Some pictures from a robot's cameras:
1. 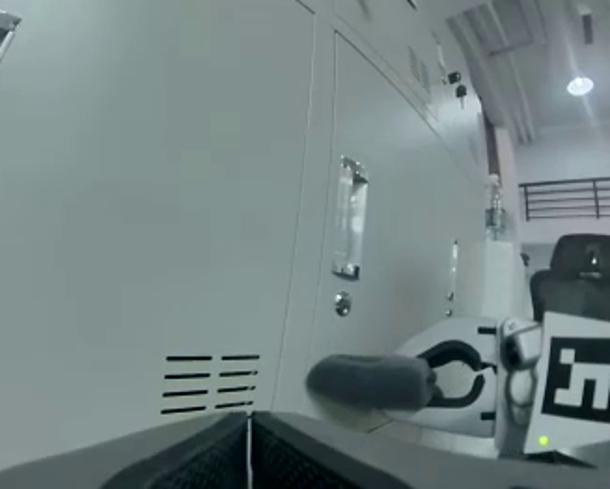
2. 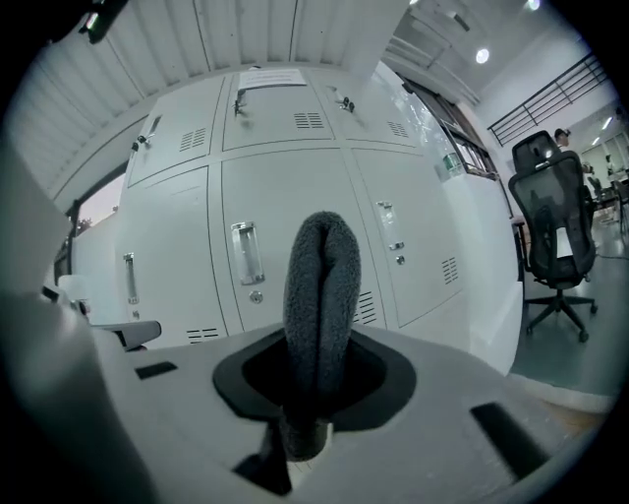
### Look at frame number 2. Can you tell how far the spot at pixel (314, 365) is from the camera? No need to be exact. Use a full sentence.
Along the camera's viewing axis, the spot at pixel (314, 365) is 0.06 m out.

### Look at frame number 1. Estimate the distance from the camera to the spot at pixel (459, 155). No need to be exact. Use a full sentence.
Measured from the camera, the spot at pixel (459, 155) is 0.54 m away.

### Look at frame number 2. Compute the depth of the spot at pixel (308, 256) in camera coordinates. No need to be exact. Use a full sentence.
The range from the camera to the spot at pixel (308, 256) is 0.08 m.

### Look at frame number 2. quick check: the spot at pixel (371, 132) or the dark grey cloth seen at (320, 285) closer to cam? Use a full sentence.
Comparing how far the spot at pixel (371, 132) and the dark grey cloth seen at (320, 285) are from the camera, the nearer is the dark grey cloth seen at (320, 285).

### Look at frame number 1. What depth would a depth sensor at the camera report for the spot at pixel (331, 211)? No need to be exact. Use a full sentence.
Relative to the camera, the spot at pixel (331, 211) sits at a depth of 0.24 m.

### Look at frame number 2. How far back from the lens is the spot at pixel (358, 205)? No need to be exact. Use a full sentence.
From the lens, the spot at pixel (358, 205) is about 0.29 m away.

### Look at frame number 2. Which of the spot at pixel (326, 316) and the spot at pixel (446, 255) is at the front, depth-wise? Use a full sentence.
When the spot at pixel (326, 316) and the spot at pixel (446, 255) are compared by distance to the camera, the closer is the spot at pixel (326, 316).

